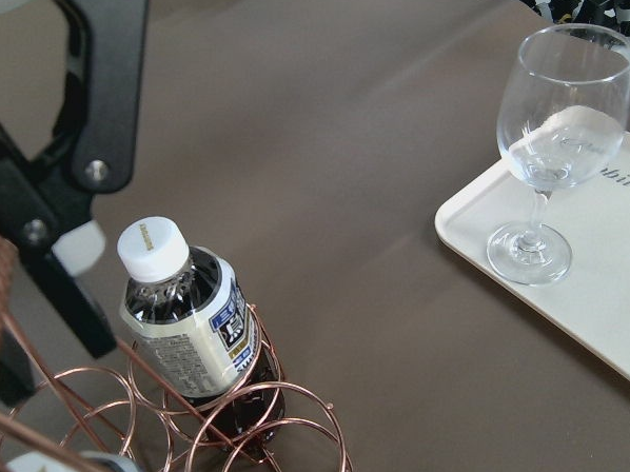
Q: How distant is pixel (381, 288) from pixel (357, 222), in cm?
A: roughly 8.3 cm
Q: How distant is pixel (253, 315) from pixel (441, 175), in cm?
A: roughly 29.7 cm
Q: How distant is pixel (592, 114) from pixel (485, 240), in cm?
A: roughly 18.6 cm
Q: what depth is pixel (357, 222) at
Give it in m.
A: It's roughly 0.492 m from the lens.
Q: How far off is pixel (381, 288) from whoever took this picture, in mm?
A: It's roughly 438 mm from the lens.
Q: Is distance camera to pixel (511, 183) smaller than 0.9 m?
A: Yes
